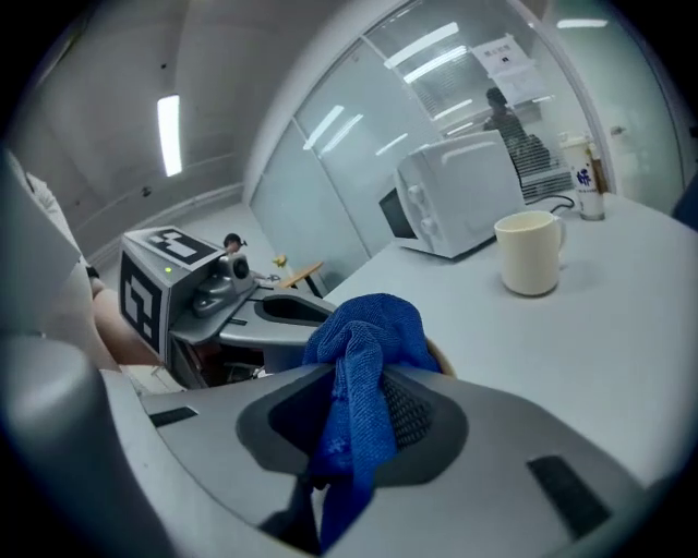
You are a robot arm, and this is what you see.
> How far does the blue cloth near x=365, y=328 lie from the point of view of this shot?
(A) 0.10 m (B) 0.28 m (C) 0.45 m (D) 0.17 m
A
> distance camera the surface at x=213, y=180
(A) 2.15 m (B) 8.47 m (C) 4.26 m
A
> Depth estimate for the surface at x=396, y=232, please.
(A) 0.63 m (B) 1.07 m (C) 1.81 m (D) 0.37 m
A
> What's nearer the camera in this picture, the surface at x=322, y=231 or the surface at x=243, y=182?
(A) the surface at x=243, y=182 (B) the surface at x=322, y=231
B
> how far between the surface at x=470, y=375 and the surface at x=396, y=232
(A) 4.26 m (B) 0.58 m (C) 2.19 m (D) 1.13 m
B
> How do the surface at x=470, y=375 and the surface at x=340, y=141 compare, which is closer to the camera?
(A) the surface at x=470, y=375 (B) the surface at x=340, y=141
A
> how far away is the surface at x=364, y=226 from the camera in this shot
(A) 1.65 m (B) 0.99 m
A
